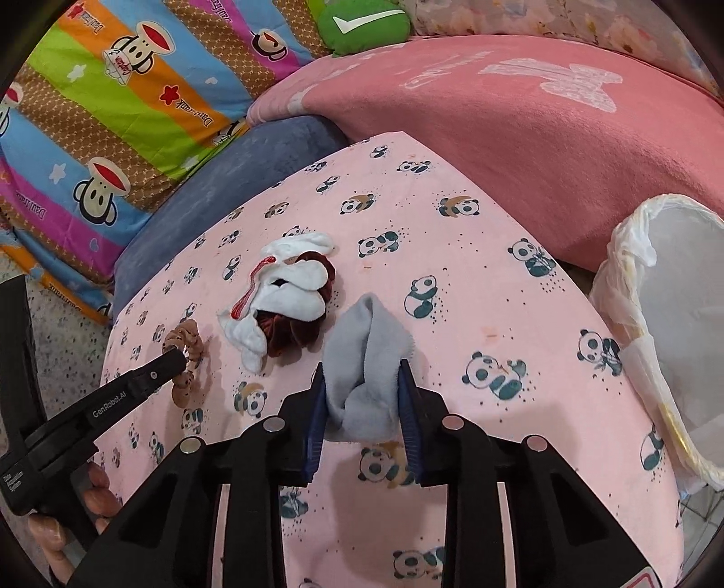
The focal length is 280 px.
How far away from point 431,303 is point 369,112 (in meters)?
0.423

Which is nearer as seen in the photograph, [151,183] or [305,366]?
[305,366]

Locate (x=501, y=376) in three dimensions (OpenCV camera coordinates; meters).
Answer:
(0.075, 0.039, 0.137)

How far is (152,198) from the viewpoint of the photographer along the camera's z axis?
64.5 centimetres

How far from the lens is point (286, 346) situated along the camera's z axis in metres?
0.185

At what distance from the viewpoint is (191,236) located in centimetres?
48.3

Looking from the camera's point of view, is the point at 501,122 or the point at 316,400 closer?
the point at 316,400

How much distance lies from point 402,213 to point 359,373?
16.6cm

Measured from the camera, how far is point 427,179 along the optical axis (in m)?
0.246

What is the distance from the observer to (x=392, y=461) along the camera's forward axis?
5.34 inches

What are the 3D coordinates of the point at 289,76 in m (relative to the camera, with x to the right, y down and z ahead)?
(-0.260, -0.804, 0.719)

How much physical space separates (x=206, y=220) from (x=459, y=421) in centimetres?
58.6

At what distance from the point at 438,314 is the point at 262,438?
13.2cm

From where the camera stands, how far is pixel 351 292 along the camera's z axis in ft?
0.677

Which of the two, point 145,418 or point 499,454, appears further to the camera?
point 145,418

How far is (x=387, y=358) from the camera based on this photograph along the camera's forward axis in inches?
4.35

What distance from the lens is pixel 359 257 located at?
0.222 metres

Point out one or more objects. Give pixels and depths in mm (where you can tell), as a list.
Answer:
- grey-white sock (366, 353): 109 mm
- striped cartoon quilt (113, 113)
- white-lined trash bin (669, 316)
- dark red scrunchie (294, 329): 181 mm
- pink blanket (520, 149): 269 mm
